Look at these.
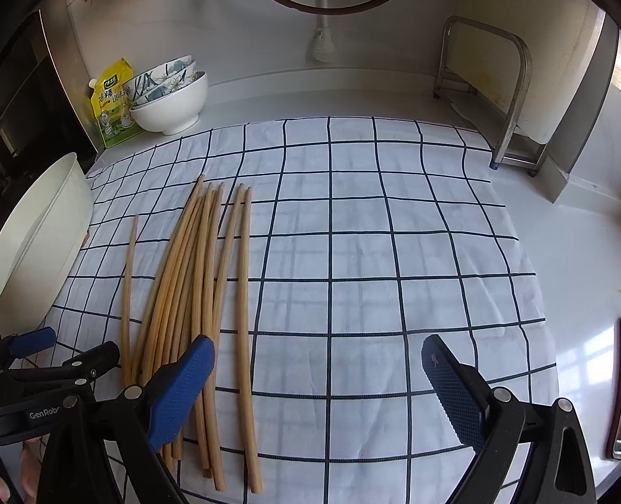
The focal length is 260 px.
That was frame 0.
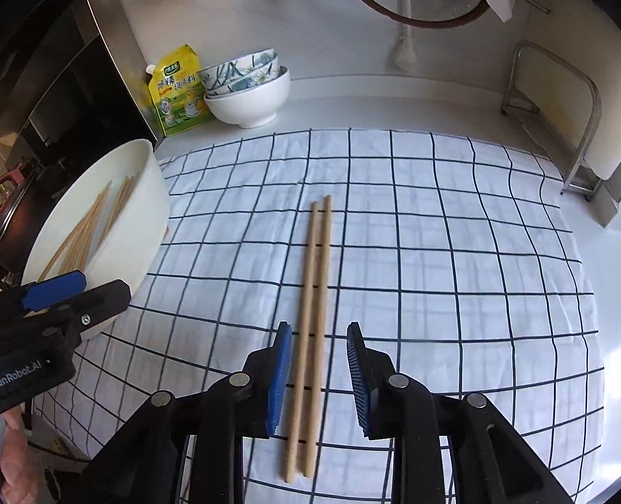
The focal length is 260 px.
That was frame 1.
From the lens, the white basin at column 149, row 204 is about 218 mm away.
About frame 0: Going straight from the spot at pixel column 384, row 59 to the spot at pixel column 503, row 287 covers 391 mm.
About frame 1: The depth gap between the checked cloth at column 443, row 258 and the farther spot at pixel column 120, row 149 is 96 mm.
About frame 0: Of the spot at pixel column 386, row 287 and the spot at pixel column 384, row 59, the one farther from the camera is the spot at pixel column 384, row 59.
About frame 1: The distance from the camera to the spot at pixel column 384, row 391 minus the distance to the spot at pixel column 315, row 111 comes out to -301 mm.
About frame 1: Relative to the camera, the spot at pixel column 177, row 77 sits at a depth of 364 mm.
